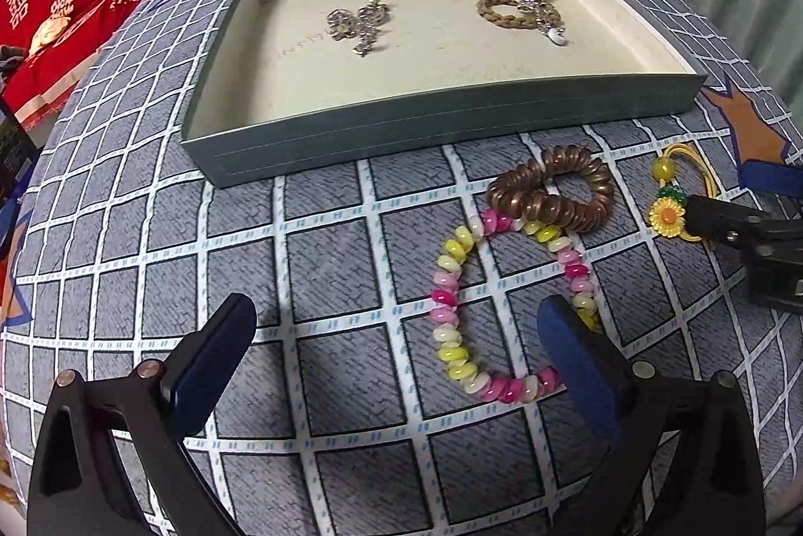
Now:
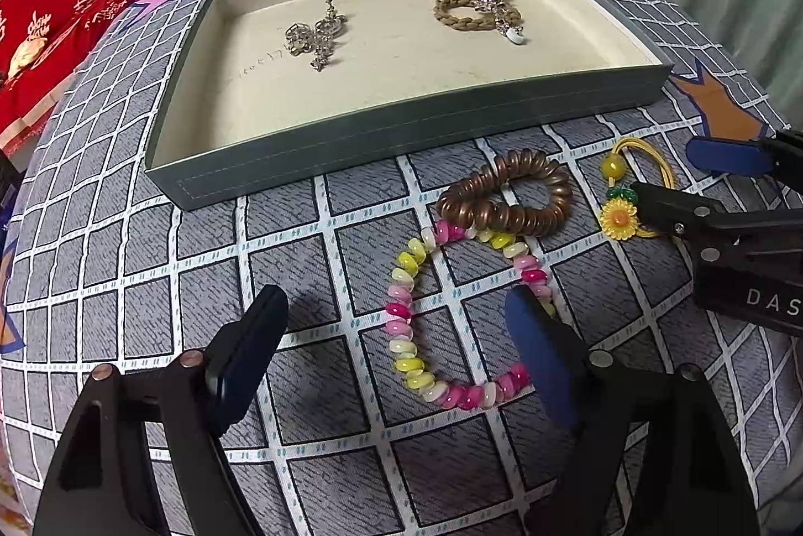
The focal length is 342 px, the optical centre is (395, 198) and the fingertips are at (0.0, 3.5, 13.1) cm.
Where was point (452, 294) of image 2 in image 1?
[497, 285]
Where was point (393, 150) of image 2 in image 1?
[439, 139]
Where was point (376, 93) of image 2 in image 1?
[421, 81]
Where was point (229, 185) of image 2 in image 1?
[267, 163]
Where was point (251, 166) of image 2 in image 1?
[292, 145]
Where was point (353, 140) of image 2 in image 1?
[398, 126]
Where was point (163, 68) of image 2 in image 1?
[196, 46]
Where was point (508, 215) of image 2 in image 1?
[559, 207]
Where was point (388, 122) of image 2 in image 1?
[434, 110]
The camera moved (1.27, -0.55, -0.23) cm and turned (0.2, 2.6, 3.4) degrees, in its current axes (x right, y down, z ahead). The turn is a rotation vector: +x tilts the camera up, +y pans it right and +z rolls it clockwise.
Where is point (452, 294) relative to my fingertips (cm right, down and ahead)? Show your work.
Match in image 1: (497, 285)
Lens distortion: too large to triangulate
Depth ≈ 12.3 cm
Right of the camera ≈ 2.1 cm
Down from the camera ≈ 3.6 cm
From the fingertips = (right, down, depth) − fingertips = (2.1, 3.6, 12.3) − (0.0, 3.5, 13.1) = (2.1, 0.1, -0.8) cm
If I closed now, would that point be between the fingertips? maybe
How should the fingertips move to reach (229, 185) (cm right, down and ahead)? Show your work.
Match in image 1: (267, 163)
Lens distortion: too large to triangulate
Depth ≈ 14.1 cm
Right of the camera ≈ -7.5 cm
Down from the camera ≈ -0.6 cm
From the fingertips = (right, down, depth) − fingertips = (-7.5, -0.6, 14.1) − (0.0, 3.5, 13.1) = (-7.5, -4.1, 1.0) cm
If I closed now, would that point be between the fingertips? no
